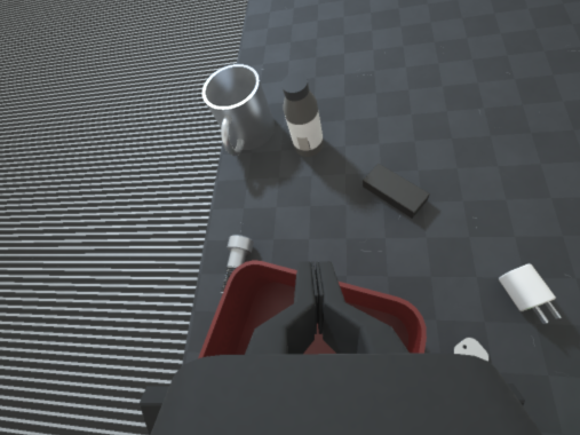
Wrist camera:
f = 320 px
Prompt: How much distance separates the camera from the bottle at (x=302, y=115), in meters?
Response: roughly 0.380 m

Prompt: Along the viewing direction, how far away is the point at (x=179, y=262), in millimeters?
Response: roughly 1231 mm

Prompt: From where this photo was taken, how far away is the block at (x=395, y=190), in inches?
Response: roughly 15.2 in

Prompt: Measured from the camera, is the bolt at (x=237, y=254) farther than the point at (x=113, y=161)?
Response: no

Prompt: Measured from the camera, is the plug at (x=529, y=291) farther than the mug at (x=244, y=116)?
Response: no

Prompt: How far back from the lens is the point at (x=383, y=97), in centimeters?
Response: roughly 47.0 cm

